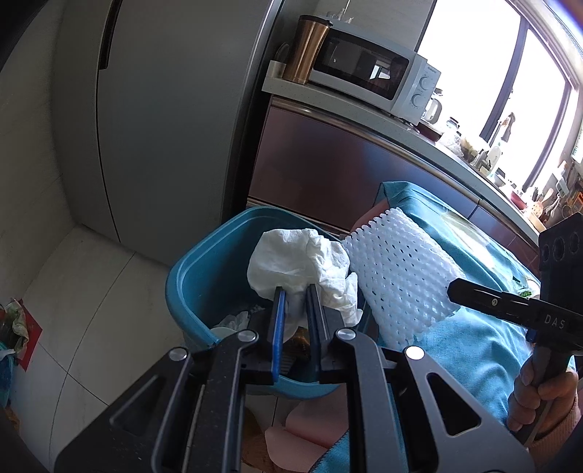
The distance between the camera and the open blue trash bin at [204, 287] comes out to 24.6 cm.
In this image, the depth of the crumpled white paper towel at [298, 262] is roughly 12.7 cm.
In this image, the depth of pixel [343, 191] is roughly 61.3 cm.
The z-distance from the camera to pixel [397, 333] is 13.8 cm.
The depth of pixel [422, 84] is 52.1 cm.
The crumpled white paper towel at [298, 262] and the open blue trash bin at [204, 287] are 16.8 cm apart.
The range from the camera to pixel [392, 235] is 18.2 cm.
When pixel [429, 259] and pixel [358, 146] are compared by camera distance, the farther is pixel [358, 146].
